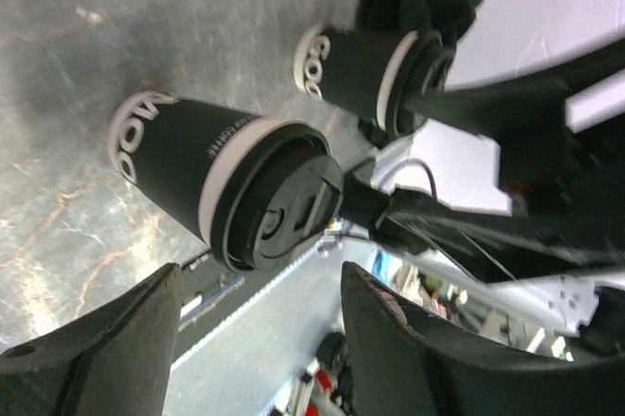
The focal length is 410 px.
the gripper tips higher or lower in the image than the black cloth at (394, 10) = lower
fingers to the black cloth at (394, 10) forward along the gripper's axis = 36.3 centimetres
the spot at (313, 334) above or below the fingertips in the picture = below
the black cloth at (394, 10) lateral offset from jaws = 14.4 centimetres right
